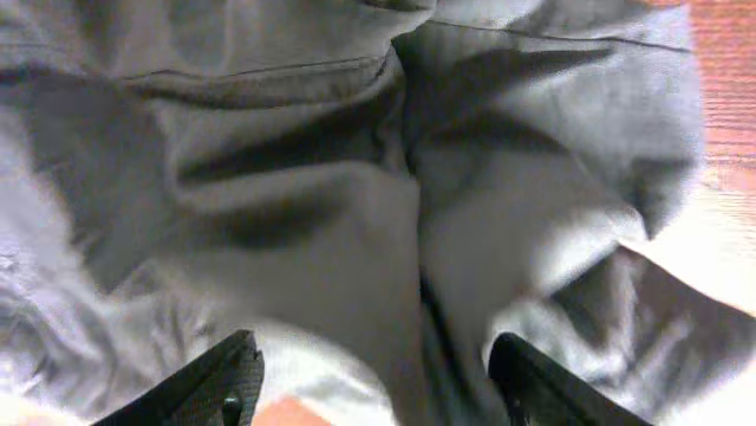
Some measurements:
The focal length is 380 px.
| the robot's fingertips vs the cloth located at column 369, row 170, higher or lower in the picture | Lower. |
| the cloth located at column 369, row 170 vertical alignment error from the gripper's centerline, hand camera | Up by 1.7 cm. |
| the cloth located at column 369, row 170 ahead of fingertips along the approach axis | 9.0 cm. |
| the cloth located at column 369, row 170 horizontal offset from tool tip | Left by 0.3 cm. |
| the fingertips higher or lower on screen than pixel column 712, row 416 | Higher. |
